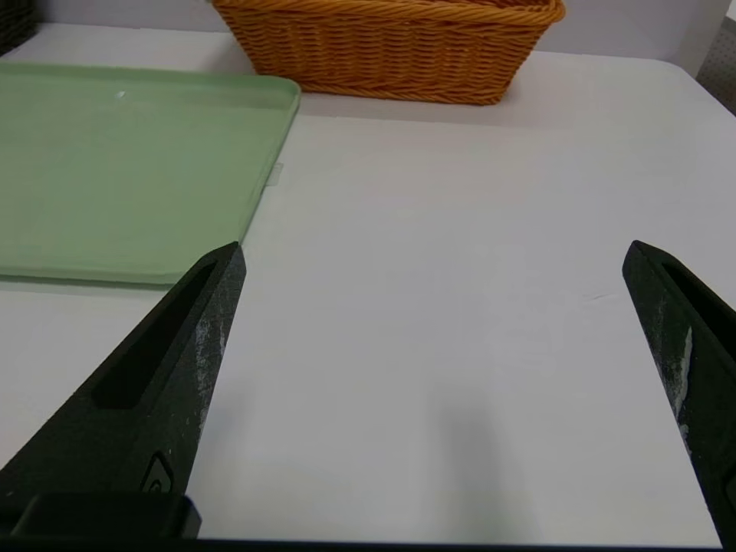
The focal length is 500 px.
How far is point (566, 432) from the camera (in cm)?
21.1
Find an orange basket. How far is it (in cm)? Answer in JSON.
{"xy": [435, 50], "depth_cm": 40.9}
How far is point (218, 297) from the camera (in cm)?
10.2
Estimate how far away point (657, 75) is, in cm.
53.7
